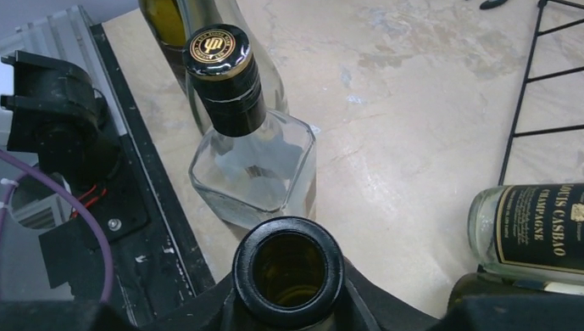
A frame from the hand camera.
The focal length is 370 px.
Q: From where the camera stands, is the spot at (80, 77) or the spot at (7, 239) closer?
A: spot at (80, 77)
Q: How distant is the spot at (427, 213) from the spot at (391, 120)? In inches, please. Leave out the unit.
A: 4.9
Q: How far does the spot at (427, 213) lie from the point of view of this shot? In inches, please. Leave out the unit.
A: 15.7
